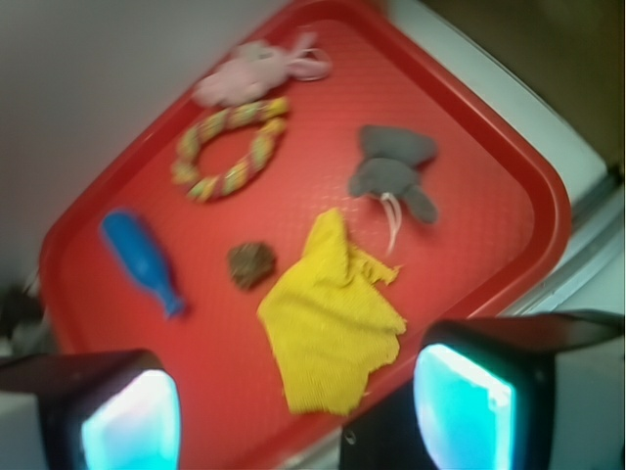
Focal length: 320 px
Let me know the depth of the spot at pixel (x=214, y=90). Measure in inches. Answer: 11.2
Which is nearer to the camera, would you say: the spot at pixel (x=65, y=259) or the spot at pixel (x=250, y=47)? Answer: spot at pixel (x=250, y=47)
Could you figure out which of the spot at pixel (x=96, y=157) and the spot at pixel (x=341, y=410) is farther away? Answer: spot at pixel (x=96, y=157)
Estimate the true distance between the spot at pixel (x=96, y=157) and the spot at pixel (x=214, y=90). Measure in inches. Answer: 5.4
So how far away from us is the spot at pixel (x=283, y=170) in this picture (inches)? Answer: 10.9
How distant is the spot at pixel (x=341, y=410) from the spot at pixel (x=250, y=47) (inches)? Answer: 12.2
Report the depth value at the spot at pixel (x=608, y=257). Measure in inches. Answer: 8.0
